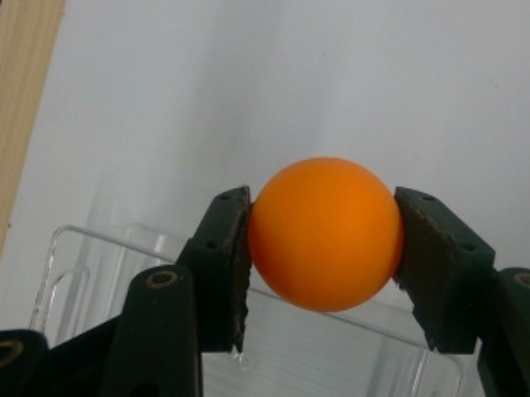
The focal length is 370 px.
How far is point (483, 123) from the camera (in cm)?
26.5
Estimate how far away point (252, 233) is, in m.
0.088
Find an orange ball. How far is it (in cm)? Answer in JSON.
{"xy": [323, 224], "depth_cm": 7.7}
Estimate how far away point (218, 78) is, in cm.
30.8
